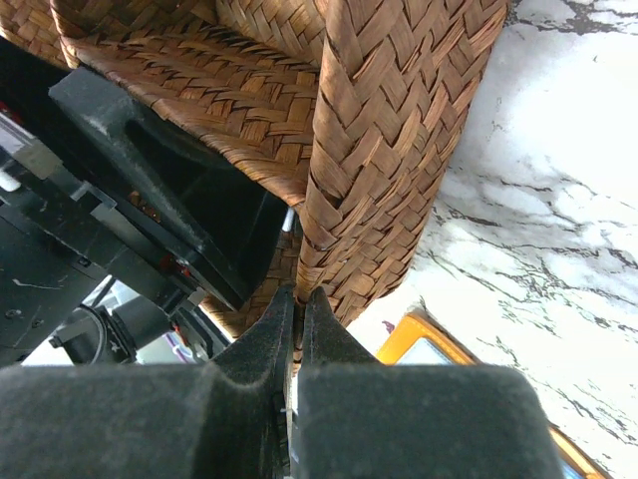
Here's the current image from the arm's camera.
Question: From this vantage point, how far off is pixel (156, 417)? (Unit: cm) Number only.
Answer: 3.0

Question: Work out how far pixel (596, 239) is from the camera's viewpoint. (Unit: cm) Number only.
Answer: 12.8

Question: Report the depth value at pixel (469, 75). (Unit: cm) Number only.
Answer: 12.1

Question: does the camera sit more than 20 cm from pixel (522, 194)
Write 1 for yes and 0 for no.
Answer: 0

